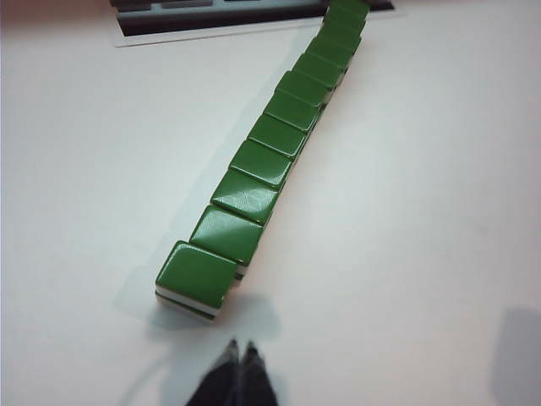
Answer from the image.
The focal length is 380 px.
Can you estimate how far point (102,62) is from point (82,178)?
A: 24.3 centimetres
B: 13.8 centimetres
B
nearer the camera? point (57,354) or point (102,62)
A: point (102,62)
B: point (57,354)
B
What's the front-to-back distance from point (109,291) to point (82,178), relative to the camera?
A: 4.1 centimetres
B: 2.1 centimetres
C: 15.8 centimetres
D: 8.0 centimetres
A
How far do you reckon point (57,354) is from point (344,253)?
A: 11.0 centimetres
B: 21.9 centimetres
B
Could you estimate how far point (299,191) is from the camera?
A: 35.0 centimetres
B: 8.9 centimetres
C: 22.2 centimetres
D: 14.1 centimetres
A
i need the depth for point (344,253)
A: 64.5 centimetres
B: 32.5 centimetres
B
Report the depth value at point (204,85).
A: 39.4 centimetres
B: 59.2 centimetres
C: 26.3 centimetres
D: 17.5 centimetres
A
